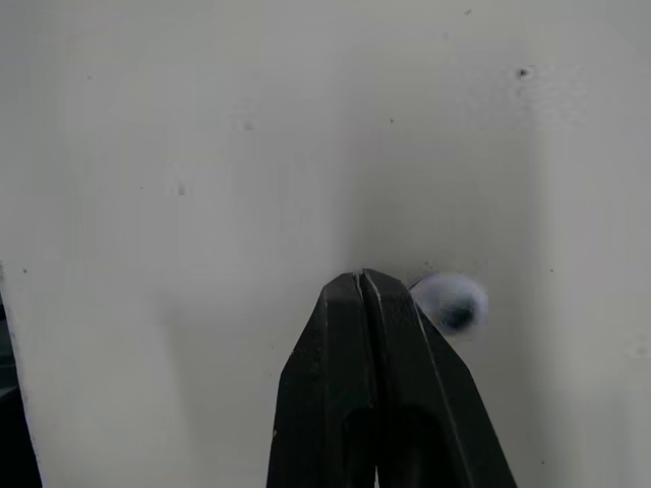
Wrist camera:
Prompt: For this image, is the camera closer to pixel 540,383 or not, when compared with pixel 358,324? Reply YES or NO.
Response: NO

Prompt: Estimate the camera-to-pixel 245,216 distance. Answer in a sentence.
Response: The distance between the lens and pixel 245,216 is 3.9 inches.

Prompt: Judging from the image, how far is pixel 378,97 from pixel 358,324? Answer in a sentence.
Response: Pixel 378,97 and pixel 358,324 sit about 2.1 inches from each other.

